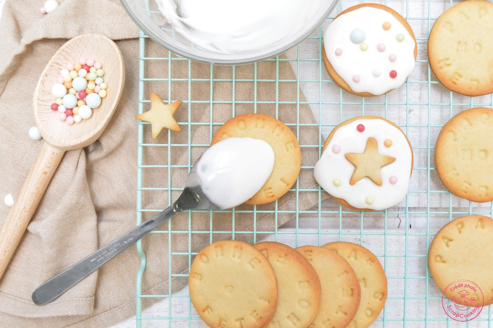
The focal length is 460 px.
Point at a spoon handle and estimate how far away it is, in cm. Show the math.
Location: (97, 259)
Opposite edges: (32, 301), (177, 207)
Apparent size = sqrt((177 - 32)**2 + (301 - 207)**2) = 173 px
Actual size ~ 11.0 cm
Distance from the camera = focal length * actual size / apparent size = 460 * 11.0 / 173 = 29.2 cm
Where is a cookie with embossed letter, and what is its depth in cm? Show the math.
Location: (278, 146)
Opposite edges: (245, 114), (290, 187)
Apparent size = sqrt((290 - 245)**2 + (187 - 114)**2) = 86 px
Actual size ~ 5.3 cm
Distance from the camera = focal length * actual size / apparent size = 460 * 5.3 / 86 = 28.3 cm
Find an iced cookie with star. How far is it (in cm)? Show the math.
Location: (365, 164)
Opposite edges: (315, 179), (412, 149)
Apparent size = sqrt((412 - 315)**2 + (179 - 149)**2) = 102 px
Actual size ~ 6.2 cm
Distance from the camera = focal length * actual size / apparent size = 460 * 6.2 / 102 = 28.0 cm
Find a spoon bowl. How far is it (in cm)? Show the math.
Location: (100, 113)
Opposite edges: (55, 146), (103, 36)
Apparent size = sqrt((103 - 55)**2 + (146 - 36)**2) = 120 px
Actual size ~ 7.9 cm
Distance from the camera = focal length * actual size / apparent size = 460 * 7.9 / 120 = 30.3 cm
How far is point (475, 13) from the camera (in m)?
0.288
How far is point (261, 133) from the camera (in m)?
0.283
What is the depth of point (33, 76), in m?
0.312
